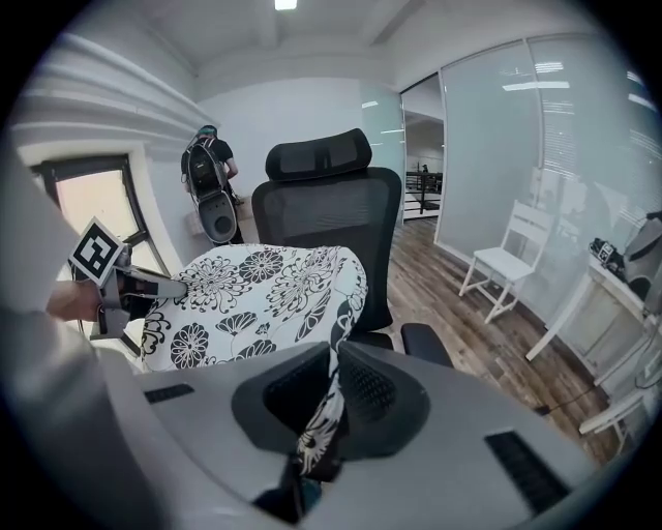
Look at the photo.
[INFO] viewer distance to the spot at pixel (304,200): 481 mm
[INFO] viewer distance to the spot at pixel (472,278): 1237 mm
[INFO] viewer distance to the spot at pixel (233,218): 1195 mm
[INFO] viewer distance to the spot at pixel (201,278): 233 mm
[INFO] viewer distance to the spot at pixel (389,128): 1718 mm
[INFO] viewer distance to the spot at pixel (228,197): 1103 mm
